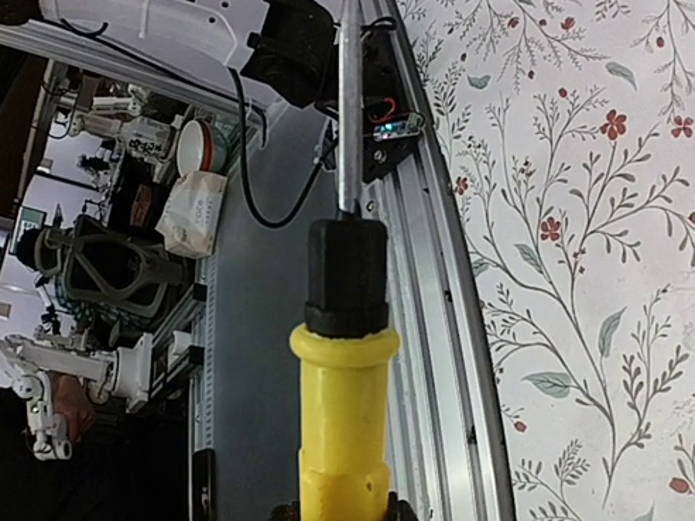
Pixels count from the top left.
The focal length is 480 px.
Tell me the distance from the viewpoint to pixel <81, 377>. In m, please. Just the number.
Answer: 0.872
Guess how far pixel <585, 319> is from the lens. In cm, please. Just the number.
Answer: 24.6
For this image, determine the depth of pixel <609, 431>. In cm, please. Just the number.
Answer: 21.5
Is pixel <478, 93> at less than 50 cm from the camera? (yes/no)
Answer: yes
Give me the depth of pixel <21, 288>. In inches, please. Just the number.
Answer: 112.4
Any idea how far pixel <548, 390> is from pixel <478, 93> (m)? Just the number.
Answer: 0.233
